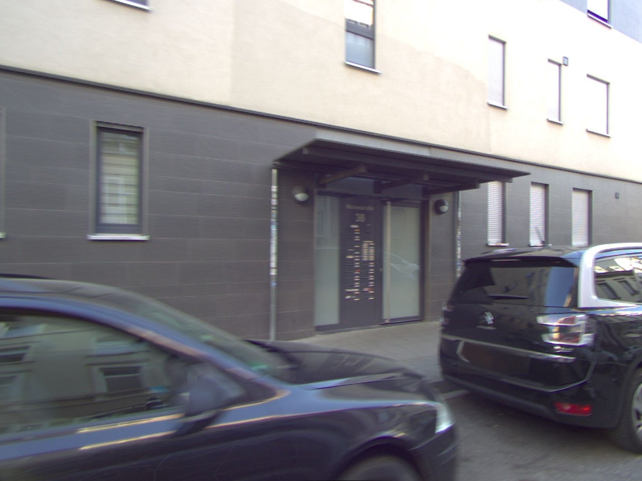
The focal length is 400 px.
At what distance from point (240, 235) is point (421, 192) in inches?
137

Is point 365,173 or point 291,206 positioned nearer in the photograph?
point 291,206

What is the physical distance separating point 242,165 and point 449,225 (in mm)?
4108

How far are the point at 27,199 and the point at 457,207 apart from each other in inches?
261

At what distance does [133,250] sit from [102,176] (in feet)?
3.36

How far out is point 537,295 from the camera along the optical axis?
3.03 meters

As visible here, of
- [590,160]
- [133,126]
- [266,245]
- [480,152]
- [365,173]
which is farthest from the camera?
[590,160]

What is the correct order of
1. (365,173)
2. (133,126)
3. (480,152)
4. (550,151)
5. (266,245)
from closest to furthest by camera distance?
1. (133,126)
2. (266,245)
3. (365,173)
4. (480,152)
5. (550,151)

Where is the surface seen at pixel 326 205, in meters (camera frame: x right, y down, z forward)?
(0.11, -0.56, 6.58)

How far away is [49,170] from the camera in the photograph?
478cm

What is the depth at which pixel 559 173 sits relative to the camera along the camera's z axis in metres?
9.21

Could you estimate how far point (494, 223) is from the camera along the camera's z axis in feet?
27.3

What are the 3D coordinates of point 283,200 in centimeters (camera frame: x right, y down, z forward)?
(-55, -58, 604)

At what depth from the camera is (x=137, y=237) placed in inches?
205

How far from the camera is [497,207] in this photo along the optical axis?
837 cm

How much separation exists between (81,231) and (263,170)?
7.91 feet

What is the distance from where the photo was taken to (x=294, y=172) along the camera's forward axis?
6150mm

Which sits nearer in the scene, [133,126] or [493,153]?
[133,126]

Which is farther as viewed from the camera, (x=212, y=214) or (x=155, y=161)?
(x=212, y=214)

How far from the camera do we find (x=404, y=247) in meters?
7.36

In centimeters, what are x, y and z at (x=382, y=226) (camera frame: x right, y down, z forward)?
(113, -25, 708)

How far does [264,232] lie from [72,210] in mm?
2371

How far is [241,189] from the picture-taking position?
5.80 m
